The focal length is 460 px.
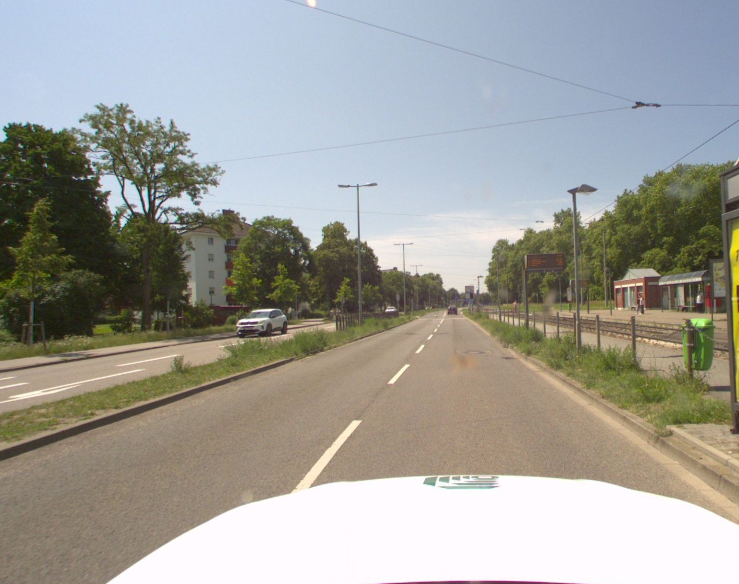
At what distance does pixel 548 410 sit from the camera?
6.12 metres

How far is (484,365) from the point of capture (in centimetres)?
1181

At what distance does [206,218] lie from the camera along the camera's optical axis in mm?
39563

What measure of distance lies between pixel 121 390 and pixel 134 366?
6.92 metres

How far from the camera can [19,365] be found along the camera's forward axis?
17.7 metres

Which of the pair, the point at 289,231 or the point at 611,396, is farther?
the point at 289,231

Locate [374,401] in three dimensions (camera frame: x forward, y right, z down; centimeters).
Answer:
(750, 15, 174)

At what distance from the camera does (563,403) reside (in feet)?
21.6

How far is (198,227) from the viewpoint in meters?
38.5

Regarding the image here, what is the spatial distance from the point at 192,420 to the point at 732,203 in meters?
7.08

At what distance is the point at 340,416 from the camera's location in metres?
6.59

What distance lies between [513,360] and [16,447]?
10.5m

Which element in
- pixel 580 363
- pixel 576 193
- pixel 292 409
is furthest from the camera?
pixel 576 193

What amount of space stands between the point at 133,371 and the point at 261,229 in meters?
49.5

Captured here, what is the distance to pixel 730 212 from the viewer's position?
12.9ft

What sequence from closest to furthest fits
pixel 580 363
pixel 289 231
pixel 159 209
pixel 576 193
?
pixel 580 363, pixel 576 193, pixel 159 209, pixel 289 231

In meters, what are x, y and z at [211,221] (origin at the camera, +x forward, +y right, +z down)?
(35.81, -10.72, -4.93)

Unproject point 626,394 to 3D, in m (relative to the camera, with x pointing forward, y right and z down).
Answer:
(5.96, 3.65, 1.43)

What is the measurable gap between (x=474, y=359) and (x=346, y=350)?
227 inches

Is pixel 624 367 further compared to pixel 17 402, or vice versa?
pixel 17 402

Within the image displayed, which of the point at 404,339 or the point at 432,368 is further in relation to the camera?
the point at 404,339

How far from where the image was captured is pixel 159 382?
399 inches

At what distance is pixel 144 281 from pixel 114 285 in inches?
336
